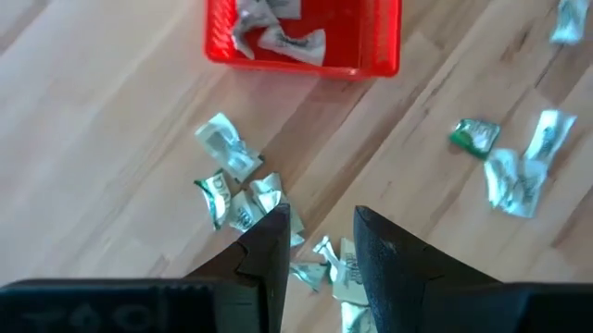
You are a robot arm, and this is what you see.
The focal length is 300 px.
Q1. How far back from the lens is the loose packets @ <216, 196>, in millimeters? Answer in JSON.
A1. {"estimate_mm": 268}

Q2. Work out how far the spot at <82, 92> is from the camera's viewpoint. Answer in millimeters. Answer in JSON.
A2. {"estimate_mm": 260}

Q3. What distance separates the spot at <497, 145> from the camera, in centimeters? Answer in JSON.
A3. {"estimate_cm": 31.6}

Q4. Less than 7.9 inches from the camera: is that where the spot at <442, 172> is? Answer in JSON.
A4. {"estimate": false}

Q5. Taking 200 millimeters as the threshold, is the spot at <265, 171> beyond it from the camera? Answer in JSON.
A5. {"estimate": true}

